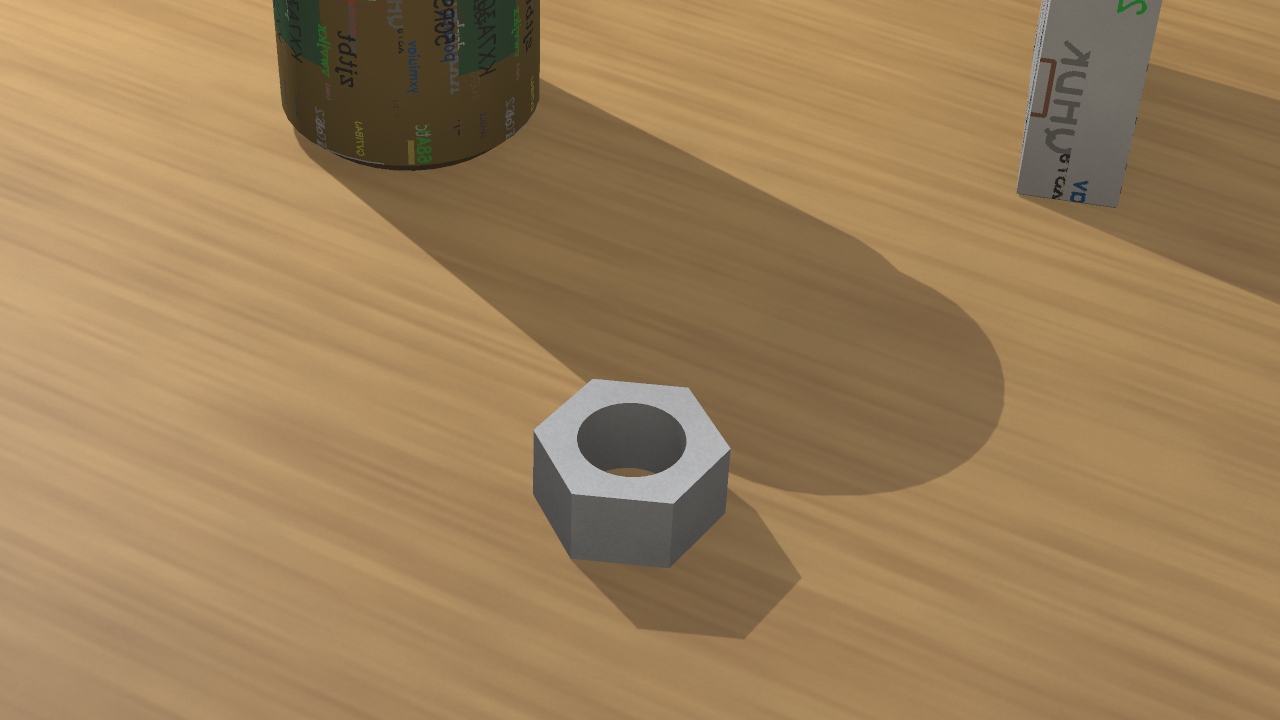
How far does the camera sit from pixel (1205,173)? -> 61.4 centimeters
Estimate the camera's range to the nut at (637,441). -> 51.0 centimeters
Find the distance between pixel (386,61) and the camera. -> 57.2 centimeters
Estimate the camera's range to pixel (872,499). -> 51.0 centimeters
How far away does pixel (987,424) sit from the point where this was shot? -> 53.1 centimeters
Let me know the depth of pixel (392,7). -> 56.1 centimeters
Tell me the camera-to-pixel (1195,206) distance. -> 60.2 centimeters
